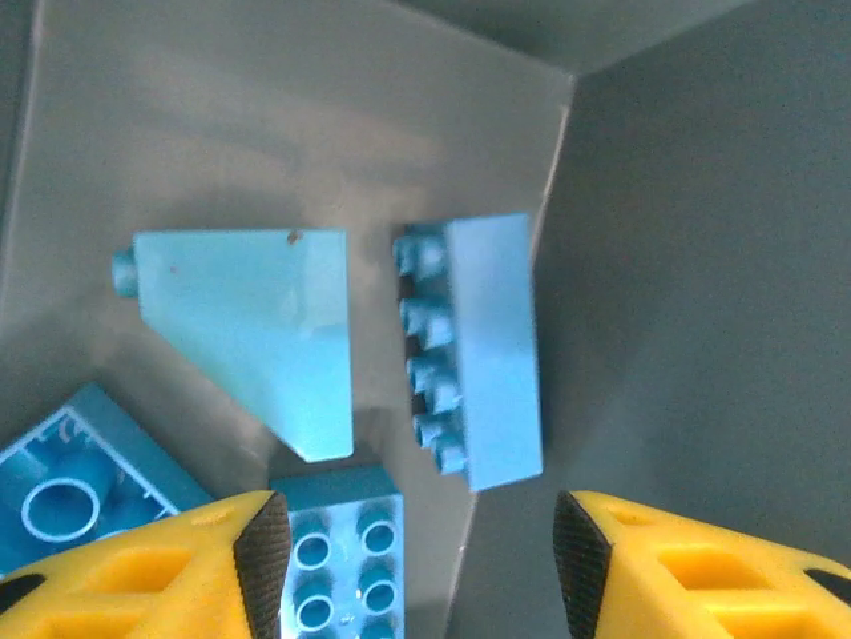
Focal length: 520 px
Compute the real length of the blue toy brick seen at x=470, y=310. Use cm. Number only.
6.4
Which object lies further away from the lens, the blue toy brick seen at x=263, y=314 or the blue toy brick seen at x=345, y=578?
blue toy brick seen at x=345, y=578
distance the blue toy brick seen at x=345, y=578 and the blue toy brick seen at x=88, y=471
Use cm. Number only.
6.3
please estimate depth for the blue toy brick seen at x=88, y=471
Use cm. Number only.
10.3
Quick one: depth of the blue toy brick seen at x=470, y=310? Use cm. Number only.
11.6
